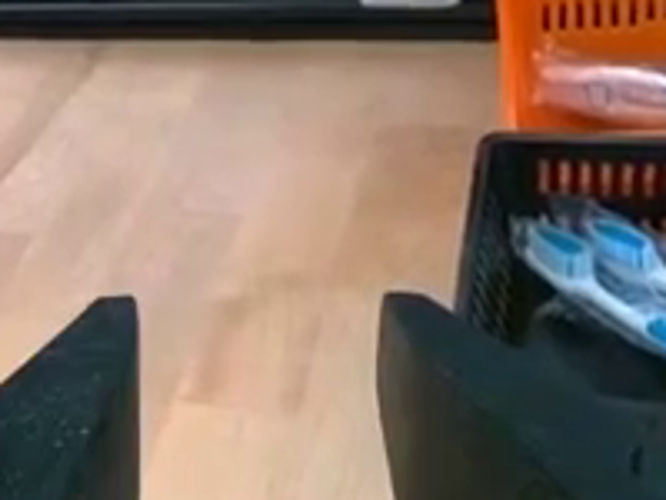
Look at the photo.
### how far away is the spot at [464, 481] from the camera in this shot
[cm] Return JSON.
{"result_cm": 9}

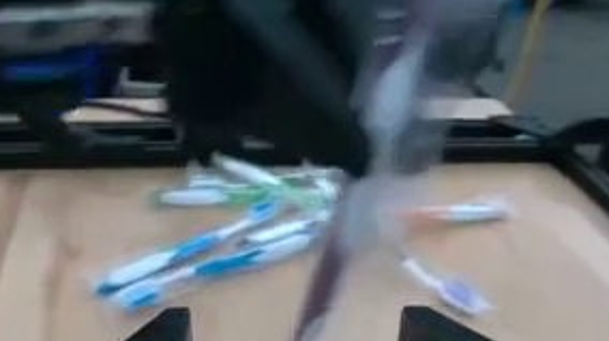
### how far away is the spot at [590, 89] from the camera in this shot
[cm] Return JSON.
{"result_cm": 356}

